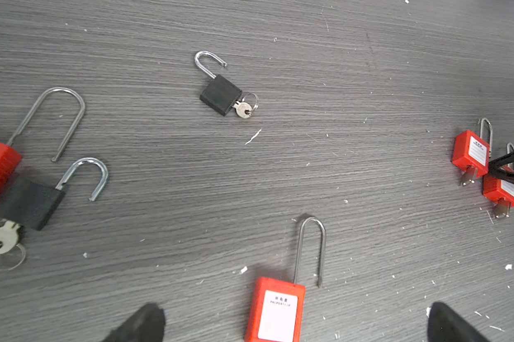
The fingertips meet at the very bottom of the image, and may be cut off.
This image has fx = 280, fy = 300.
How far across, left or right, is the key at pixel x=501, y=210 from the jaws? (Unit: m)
0.273 to the right
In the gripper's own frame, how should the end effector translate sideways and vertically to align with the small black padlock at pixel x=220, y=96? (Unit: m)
0.065 to the left and 0.022 up
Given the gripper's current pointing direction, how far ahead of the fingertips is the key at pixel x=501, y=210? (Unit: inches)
9.0
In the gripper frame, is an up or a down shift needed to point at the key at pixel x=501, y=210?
down
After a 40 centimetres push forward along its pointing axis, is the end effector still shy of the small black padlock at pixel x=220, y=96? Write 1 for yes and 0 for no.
0
